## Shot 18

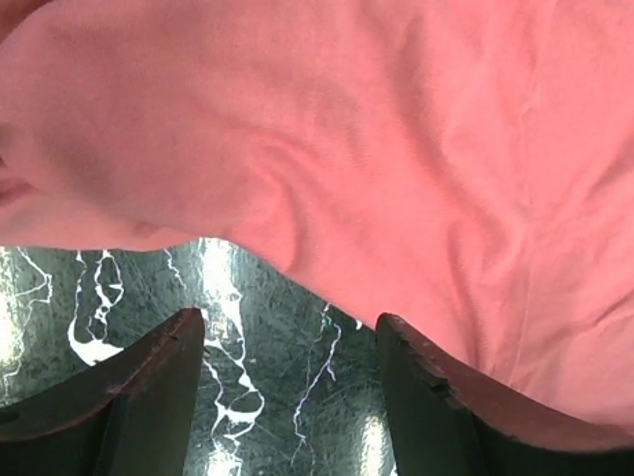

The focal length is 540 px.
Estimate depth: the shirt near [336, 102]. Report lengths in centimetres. 22.5cm.
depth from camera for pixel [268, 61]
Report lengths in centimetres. 20.3cm.
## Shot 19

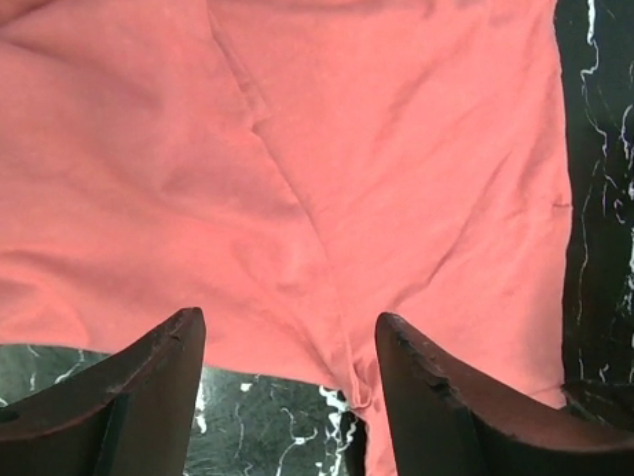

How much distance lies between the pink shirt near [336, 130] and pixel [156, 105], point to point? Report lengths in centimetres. 10.8cm.
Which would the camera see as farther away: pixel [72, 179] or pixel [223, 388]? Pixel [223, 388].
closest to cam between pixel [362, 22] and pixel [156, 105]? Pixel [156, 105].
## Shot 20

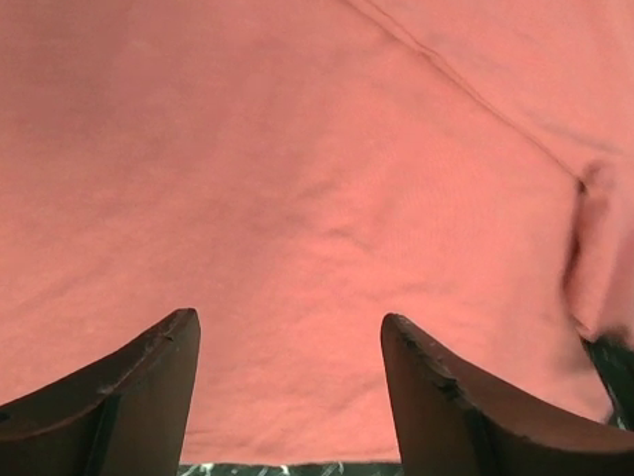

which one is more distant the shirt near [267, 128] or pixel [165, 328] The shirt near [267, 128].
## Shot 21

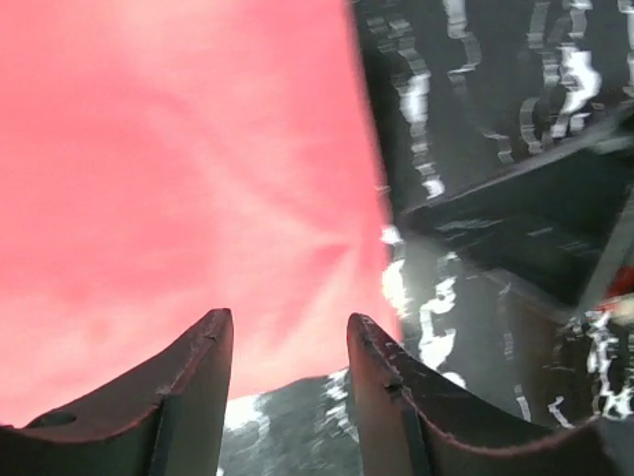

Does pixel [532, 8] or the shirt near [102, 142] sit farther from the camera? Pixel [532, 8].
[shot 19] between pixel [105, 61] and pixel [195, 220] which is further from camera Pixel [195, 220].
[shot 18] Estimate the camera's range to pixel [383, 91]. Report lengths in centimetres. 23.0cm.
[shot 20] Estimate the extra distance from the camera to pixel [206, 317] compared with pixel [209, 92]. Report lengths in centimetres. 3.3cm.
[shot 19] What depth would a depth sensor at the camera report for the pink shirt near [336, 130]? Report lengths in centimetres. 30.8cm.
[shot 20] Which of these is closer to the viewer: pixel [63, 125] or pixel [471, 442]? Pixel [471, 442].
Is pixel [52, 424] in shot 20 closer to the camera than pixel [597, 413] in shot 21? Yep.
